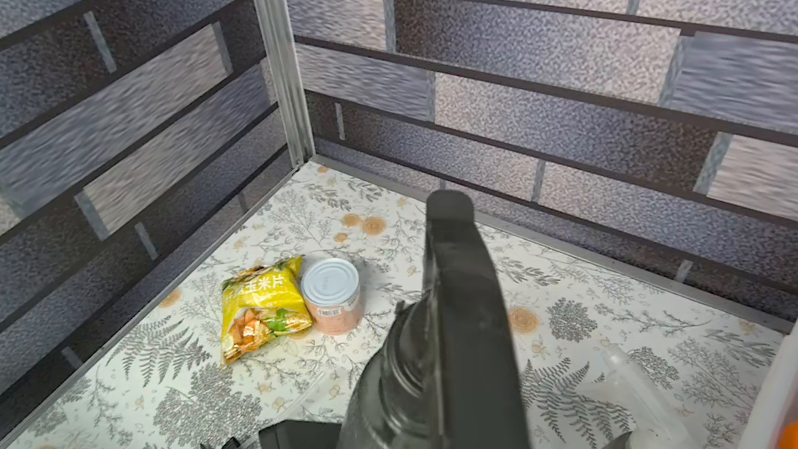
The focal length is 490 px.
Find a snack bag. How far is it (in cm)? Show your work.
Position in the image: (262, 302)
Edge pixels: (222, 320), (302, 298)
Span in pixels = sqrt((302 - 222)^2 + (320 - 298)^2) = 83 px
Physical span: about 10.9 cm
Distance = focal length * physical span / span in pixels = 490 * 10.9 / 83 = 64.3 cm
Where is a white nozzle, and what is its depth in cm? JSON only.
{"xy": [663, 445], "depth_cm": 34.3}
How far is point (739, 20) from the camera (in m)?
0.476
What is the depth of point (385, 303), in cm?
67.3
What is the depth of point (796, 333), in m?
0.463
